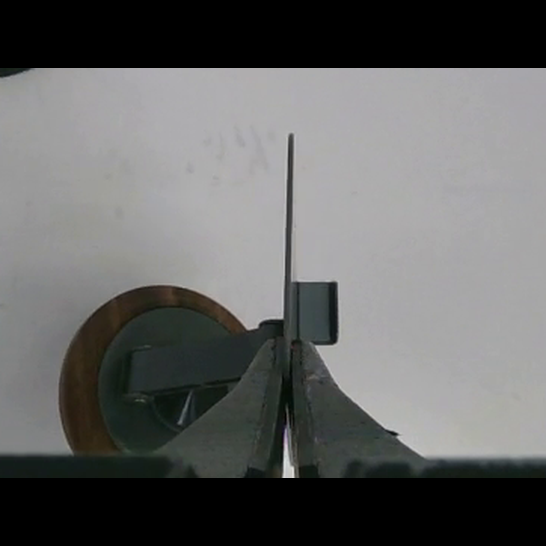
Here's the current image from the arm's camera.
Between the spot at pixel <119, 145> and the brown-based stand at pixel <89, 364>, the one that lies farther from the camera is the spot at pixel <119, 145>.
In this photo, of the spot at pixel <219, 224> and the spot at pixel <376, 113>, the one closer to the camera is the spot at pixel <219, 224>.
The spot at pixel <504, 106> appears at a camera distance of 43.2 cm.
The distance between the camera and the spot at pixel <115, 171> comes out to 33.1 cm.
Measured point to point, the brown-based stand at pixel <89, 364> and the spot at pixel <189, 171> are 15.0 cm apart.
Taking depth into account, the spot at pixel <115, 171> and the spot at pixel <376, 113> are 17.6 cm apart.
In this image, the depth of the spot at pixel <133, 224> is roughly 32.5 cm.
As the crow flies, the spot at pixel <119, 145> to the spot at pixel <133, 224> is 4.7 cm.
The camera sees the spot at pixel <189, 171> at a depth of 34.3 cm.
